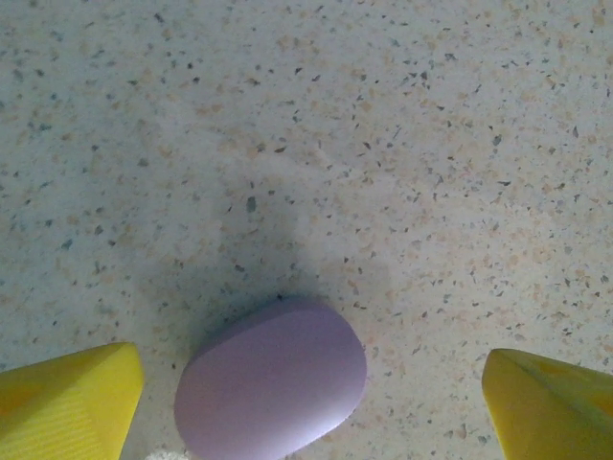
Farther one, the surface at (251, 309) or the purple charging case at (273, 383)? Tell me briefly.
It would be the surface at (251, 309).
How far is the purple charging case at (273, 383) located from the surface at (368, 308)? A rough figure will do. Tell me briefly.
46 millimeters
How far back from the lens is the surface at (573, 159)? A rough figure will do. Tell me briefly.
Maybe 145 millimeters.
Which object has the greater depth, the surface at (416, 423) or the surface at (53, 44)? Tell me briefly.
The surface at (416, 423) is more distant.
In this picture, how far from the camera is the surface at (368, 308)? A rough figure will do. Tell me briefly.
137 millimeters, roughly.
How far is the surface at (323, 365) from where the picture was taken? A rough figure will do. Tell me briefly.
Approximately 111 millimeters.
